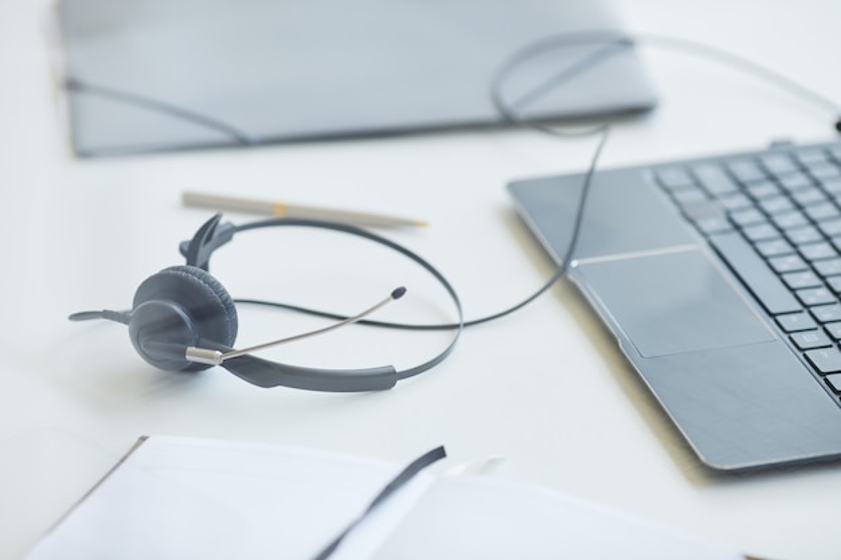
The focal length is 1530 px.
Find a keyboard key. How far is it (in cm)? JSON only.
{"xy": [755, 273], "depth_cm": 80.6}
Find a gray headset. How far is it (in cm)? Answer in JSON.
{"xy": [211, 318], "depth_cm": 72.8}
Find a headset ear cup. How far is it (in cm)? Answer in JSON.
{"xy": [180, 316], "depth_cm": 71.9}
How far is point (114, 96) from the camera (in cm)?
94.5
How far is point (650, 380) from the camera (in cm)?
73.5
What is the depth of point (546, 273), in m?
0.834
